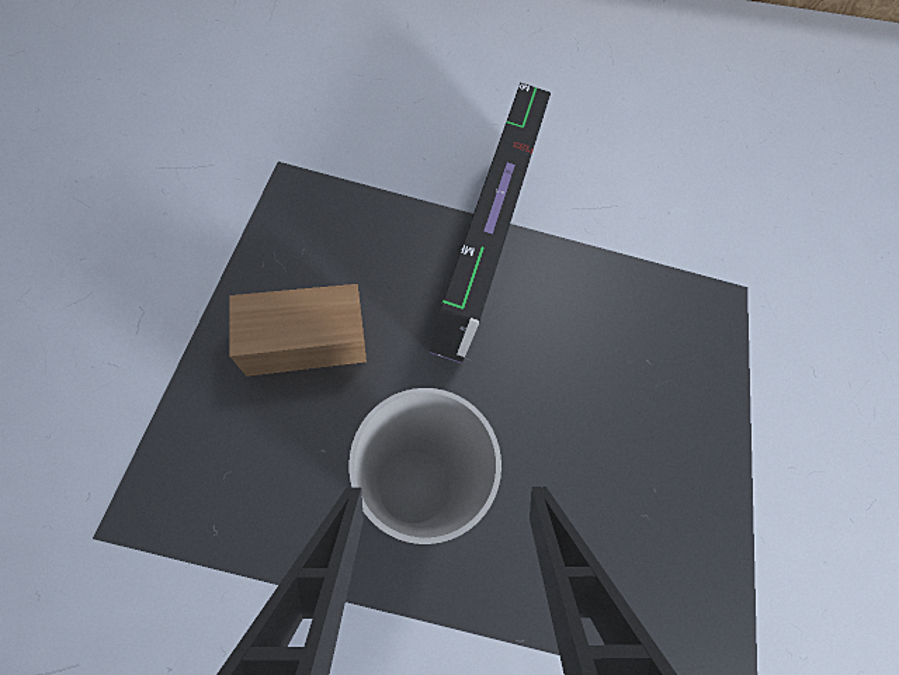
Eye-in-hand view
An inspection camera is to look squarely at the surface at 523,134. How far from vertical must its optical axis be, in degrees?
0°.
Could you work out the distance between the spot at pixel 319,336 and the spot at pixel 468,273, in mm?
90 millimetres.
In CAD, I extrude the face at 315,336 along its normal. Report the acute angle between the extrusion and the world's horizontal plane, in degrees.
90°.
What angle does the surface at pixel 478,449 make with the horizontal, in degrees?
86°.
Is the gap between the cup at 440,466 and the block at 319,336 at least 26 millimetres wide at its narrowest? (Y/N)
Y.
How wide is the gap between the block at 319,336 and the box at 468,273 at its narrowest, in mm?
40 millimetres.
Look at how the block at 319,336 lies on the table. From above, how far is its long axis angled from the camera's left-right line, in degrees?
10°.
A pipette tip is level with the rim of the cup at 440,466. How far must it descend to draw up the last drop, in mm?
93 millimetres.
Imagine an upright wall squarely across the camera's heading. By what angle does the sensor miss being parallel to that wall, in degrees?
66°.
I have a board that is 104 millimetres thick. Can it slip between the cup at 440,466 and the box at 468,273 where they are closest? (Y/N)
N.
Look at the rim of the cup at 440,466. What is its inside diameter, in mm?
56 millimetres.
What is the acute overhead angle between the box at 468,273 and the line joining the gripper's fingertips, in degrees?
73°.
